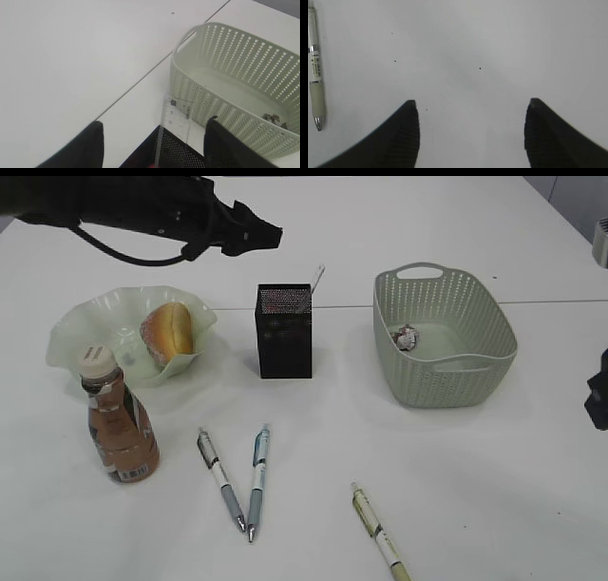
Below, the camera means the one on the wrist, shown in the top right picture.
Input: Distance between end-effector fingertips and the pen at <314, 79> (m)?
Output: approx 0.24 m
